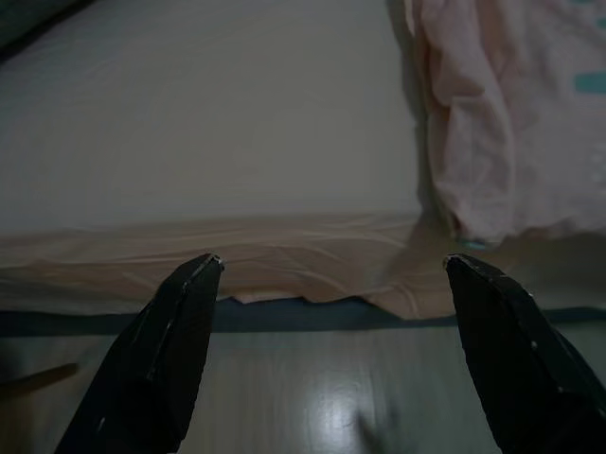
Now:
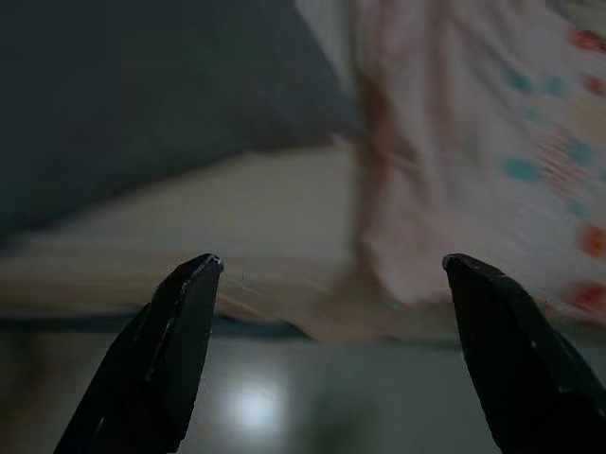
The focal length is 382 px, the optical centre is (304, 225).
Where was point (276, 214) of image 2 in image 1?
[342, 176]
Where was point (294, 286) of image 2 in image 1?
[369, 247]
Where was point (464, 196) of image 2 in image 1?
[537, 121]
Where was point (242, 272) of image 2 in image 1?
[317, 237]
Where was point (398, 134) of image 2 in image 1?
[453, 76]
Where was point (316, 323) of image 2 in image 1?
[399, 297]
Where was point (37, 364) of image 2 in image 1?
hidden
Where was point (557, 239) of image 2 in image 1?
out of view
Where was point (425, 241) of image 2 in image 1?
[500, 174]
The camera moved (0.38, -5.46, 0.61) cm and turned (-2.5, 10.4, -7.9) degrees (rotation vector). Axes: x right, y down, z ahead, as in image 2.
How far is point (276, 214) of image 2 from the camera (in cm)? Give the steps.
Same point in image 1: (342, 176)
Lens distortion: small
Without the rotation = (342, 176) rotated by (2.5, -10.4, 7.9) degrees = (280, 160)
Shift in y = 160 - 214 = -54 px
Pixels from centre = 160 - 225 = -65 px
Depth = (focal length * move down - pixels from centre * move ahead) / shift = (382 * (-5.46) - (-65) * 0.61) / (-54) = (-2085.72 - (-39.65)) / (-54) = -2046.07 / (-54) = 37.9 cm
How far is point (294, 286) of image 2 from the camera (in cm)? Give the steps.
Same point in image 1: (369, 247)
Lens distortion: small
Without the rotation = (369, 247) rotated by (2.5, -10.4, 7.9) degrees = (297, 234)
Shift in y = 234 - 286 = -52 px
Pixels from centre = 234 - 225 = 9 px
Depth = (focal length * move down - pixels from centre * move ahead) / shift = (382 * (-5.46) - 9 * 0.61) / (-52) = (-2085.72 - 5.49) / (-52) = -2091.21 / (-52) = 40.2 cm
